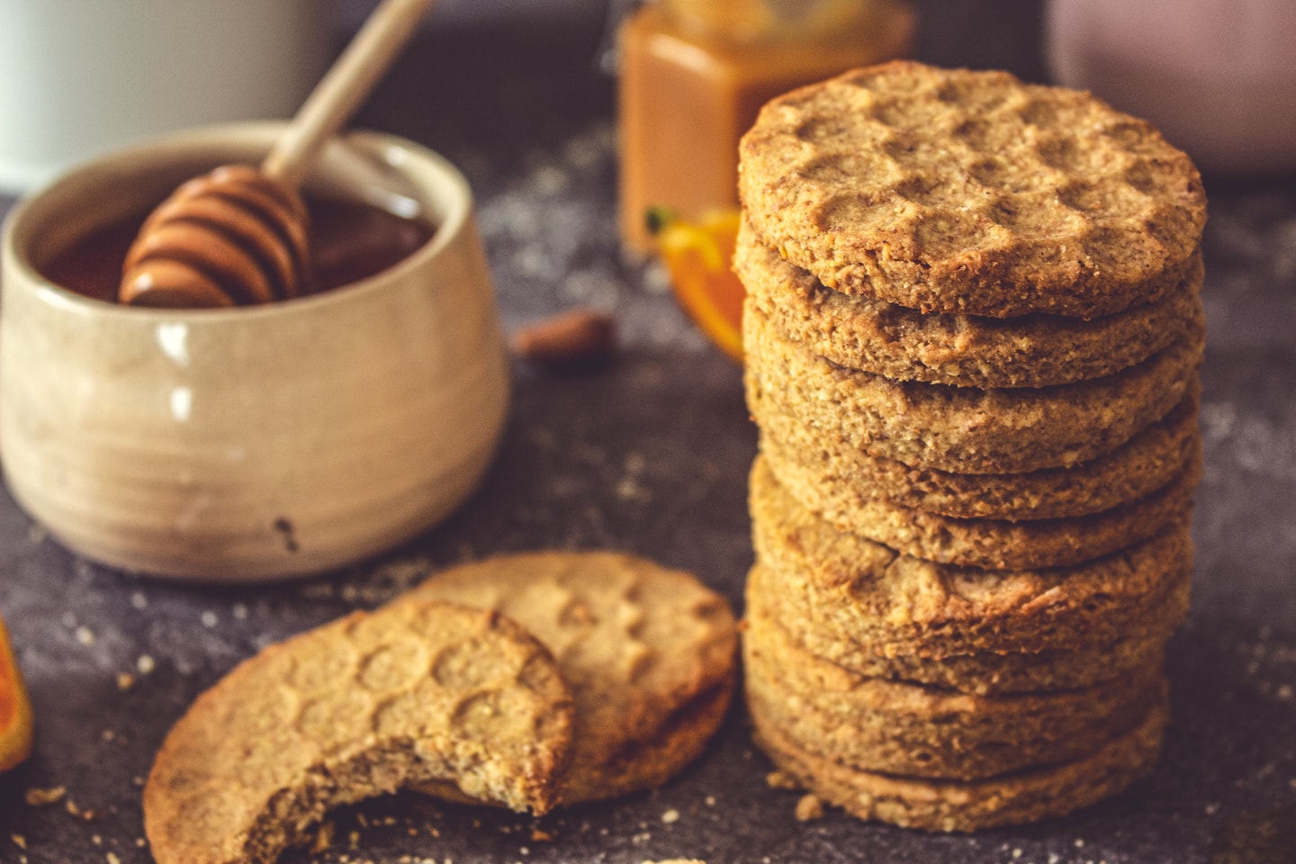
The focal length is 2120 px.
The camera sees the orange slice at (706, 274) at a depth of 44.1 cm.
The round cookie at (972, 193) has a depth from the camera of 29.6 cm.
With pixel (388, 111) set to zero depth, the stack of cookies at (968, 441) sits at -28.9 cm.
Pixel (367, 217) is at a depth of 41.1 cm.
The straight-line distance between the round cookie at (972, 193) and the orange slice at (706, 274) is 14.9 cm.
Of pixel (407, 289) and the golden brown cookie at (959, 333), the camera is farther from pixel (407, 289).
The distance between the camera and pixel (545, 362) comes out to 45.1 cm.
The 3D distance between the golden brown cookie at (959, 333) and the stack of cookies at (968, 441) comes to 1.5 cm.
